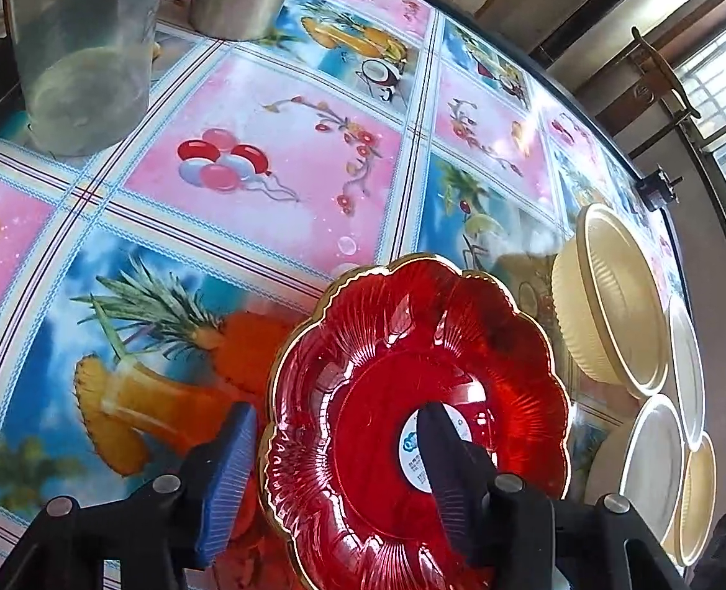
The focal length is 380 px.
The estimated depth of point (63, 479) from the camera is 9.4 cm.
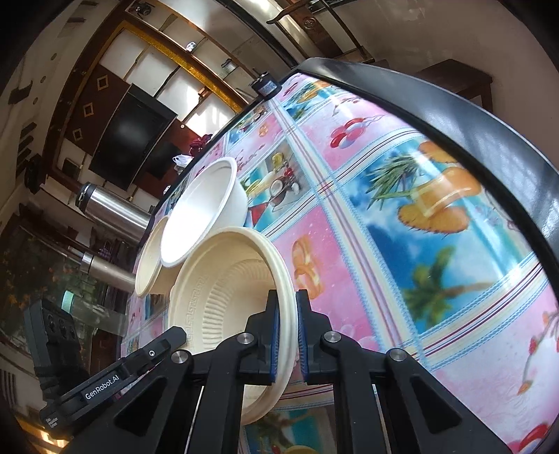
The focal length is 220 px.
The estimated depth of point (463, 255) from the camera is 8.5 cm.
